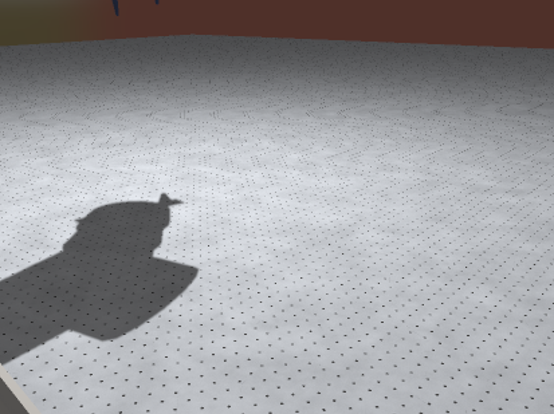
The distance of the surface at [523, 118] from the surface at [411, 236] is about 108.4 centimeters.
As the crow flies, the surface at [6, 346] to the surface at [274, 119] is 126.1 centimeters.
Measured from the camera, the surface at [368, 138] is 152.4 centimeters away.
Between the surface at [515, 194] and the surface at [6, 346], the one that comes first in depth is the surface at [6, 346].
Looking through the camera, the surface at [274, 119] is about 176.0 centimeters away.
